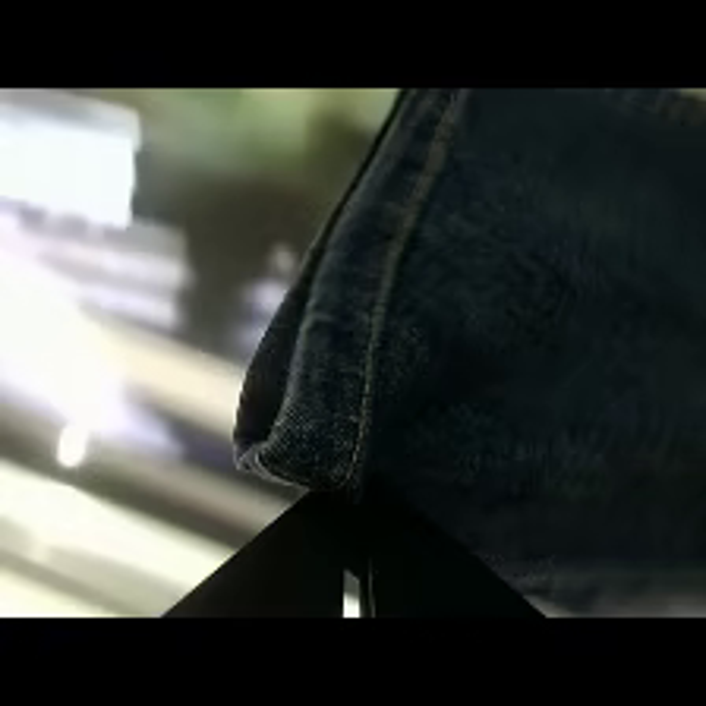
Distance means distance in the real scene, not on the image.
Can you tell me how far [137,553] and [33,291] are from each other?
132 millimetres

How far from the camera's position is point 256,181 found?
316 mm

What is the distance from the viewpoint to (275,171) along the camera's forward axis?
0.313 meters

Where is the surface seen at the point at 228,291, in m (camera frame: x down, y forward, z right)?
(-0.032, 0.328, -0.043)

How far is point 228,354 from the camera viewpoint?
1.094ft

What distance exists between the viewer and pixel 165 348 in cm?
34.0

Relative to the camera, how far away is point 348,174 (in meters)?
0.306

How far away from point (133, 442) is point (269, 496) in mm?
70

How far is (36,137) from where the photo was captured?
334 millimetres

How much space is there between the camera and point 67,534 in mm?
371

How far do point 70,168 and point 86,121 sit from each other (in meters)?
0.022

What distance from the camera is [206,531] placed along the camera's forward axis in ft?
1.151

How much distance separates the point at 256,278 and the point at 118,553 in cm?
15.2

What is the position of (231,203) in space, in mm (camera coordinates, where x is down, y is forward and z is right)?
(-69, 320, -41)

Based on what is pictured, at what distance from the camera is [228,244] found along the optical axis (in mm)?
324

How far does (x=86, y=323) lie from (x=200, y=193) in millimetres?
81

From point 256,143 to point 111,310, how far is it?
10.0 centimetres

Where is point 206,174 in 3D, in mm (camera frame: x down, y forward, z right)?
(-81, 321, -52)
